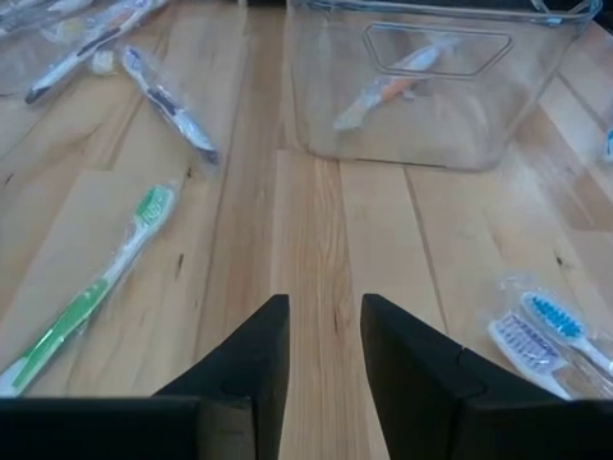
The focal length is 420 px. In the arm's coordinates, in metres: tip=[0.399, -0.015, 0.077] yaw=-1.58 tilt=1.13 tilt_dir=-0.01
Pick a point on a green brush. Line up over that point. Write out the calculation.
Green brush: pixel (87, 300)
Going straight down, the gripper lands at: (318, 427)
Error right in the image: about -0.113 m
Error up in the image: about 0.057 m
Image right, in the arm's axes = (cos(yaw), sin(yaw)) = (cos(-1.58), sin(-1.58)) = (-0.009, -1.000)
Image up, in the arm's axes = (-sin(yaw), cos(yaw)) = (1.000, -0.009)
Move = error right * image right + error up * image up = -0.113 * (-0.009, -1.000) + 0.057 * (1.000, -0.009) = (0.058, 0.112) m
New position = tip + move = (0.399, -0.015) + (0.058, 0.112) = (0.457, 0.097) m
Length of the move = sqrt(0.058^2 + 0.112^2) = 0.126 m
Lined up before moving (within 0.02 m)? 0.126 >= 0.02, so no
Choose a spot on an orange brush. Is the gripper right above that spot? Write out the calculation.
Orange brush: pixel (395, 83)
Going straight down, the gripper lands at: (318, 427)
Error right in the image: about 0.048 m
Error up in the image: about 0.168 m
Image right, in the arm's axes = (cos(yaw), sin(yaw)) = (cos(-1.58), sin(-1.58)) = (-0.009, -1.000)
Image up, in the arm's axes = (-sin(yaw), cos(yaw)) = (1.000, -0.009)
Move = error right * image right + error up * image up = 0.048 * (-0.009, -1.000) + 0.168 * (1.000, -0.009) = (0.168, -0.050) m
New position = tip + move = (0.399, -0.015) + (0.168, -0.050) = (0.567, -0.065) m
Length of the move = sqrt(0.168^2 + (-0.050)^2) = 0.175 m
Lined up (within 0.02 m)? 0.175 >= 0.02, so no
